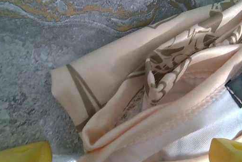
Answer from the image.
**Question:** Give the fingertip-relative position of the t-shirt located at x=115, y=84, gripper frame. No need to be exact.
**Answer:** Left 1 cm, up 3 cm, forward 2 cm.

